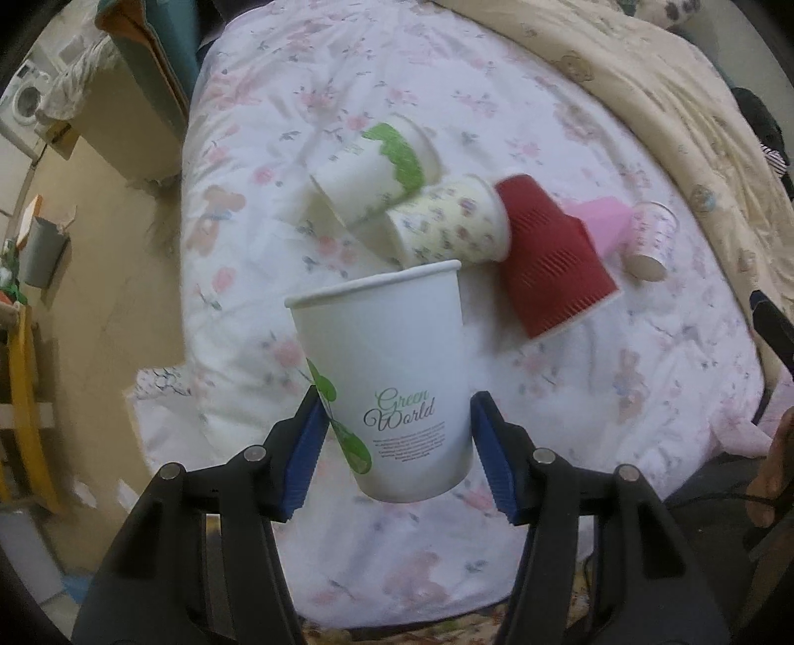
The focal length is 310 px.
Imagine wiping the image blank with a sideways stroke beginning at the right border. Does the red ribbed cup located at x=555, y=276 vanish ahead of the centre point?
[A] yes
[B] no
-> A
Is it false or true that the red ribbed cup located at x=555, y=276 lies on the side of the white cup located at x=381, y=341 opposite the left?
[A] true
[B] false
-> A
